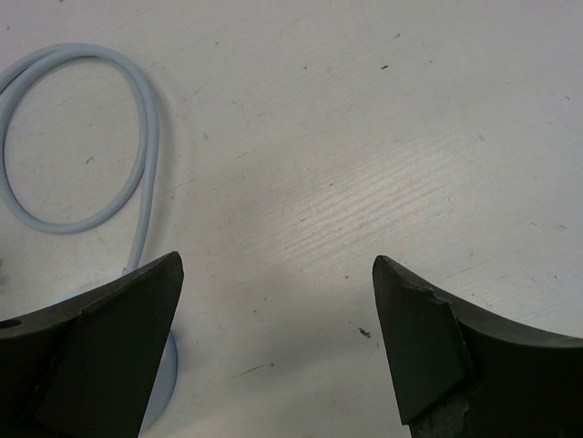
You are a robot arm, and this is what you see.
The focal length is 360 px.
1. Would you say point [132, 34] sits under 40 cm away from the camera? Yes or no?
Yes.
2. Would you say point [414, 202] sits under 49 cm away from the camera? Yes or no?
Yes.
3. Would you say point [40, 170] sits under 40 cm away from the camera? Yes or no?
Yes.
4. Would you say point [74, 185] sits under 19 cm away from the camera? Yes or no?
No.
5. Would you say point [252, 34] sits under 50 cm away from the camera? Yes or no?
Yes.
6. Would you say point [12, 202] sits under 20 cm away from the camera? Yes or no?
No.
